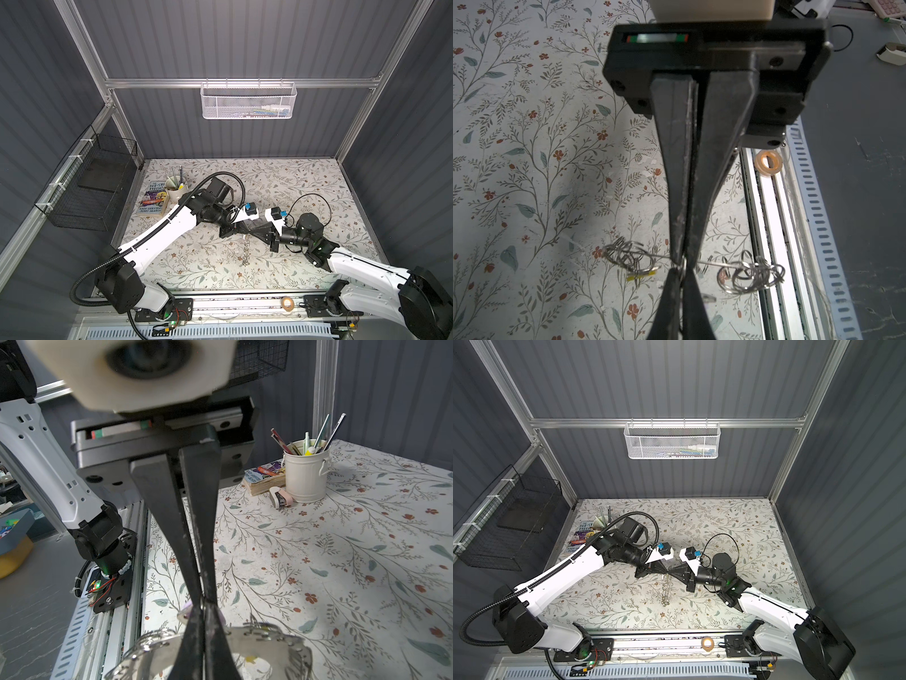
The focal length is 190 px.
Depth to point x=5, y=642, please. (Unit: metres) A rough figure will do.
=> 0.32
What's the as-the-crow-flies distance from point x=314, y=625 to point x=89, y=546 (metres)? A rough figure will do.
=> 0.39
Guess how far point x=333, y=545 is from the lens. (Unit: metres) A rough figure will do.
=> 0.38
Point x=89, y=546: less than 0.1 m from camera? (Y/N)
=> N.
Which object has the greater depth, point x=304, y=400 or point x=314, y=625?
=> point x=304, y=400
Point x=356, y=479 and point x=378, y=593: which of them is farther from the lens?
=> point x=356, y=479
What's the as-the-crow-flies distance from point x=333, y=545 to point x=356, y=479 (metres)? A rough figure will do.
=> 0.24
